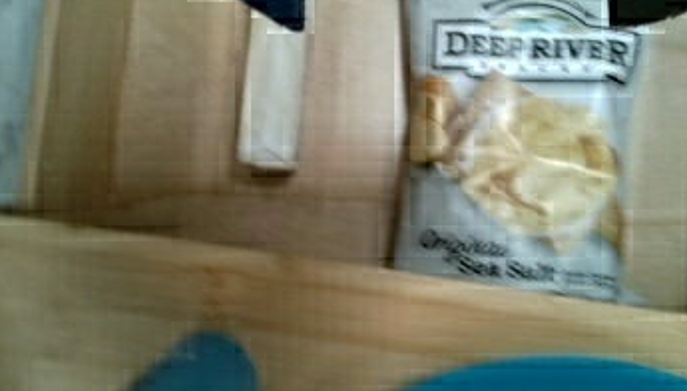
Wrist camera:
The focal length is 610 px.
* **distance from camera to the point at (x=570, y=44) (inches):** 12
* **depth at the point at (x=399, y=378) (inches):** 10
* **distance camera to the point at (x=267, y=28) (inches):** 12
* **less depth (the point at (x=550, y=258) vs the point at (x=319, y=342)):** point at (x=319, y=342)
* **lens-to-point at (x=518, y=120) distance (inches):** 12
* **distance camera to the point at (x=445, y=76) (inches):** 12
